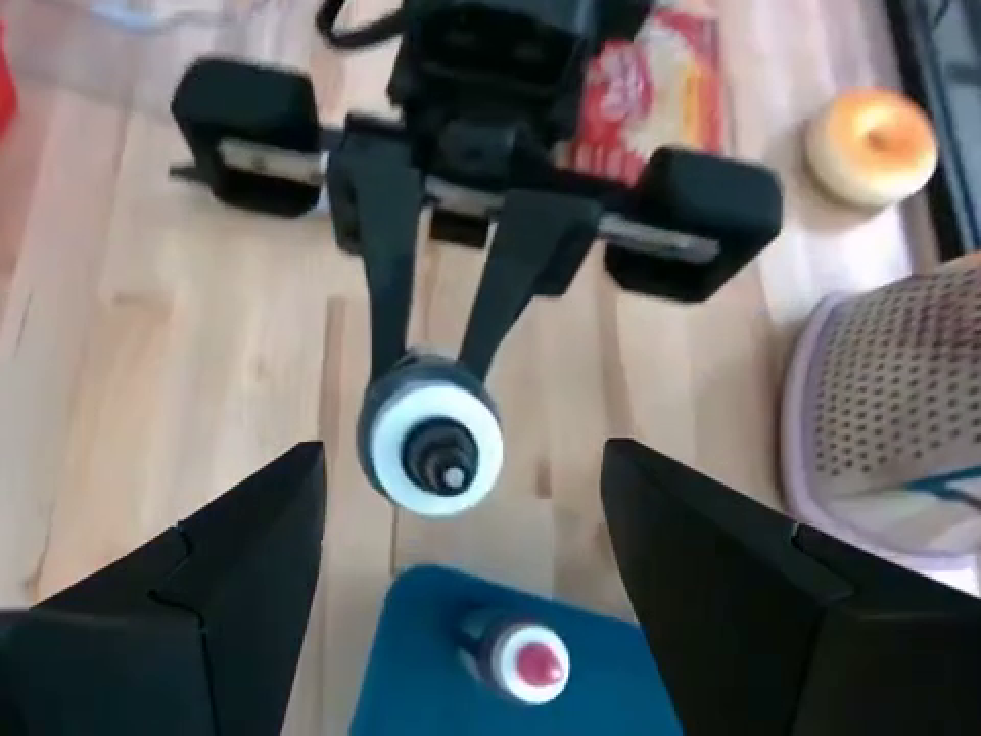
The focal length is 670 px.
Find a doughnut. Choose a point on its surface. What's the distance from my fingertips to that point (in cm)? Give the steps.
Where the fingertips would meet: pixel (481, 477), depth ~ 10.9 cm
Doughnut: pixel (873, 150), depth ~ 43.1 cm
Forward = object depth - fingertip depth = 43.1 - 10.9 = 32.2 cm
Right of the fingertips ~ 28.8 cm
Down from the fingertips ~ -15.8 cm
Total distance = sqrt(forward**2 + right**2 + down**2) = sqrt(32.2**2 + 28.8**2 + (-15.8)**2) = 46.0 cm
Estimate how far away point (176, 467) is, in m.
0.354
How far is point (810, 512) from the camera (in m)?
0.361
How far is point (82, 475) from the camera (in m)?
0.348
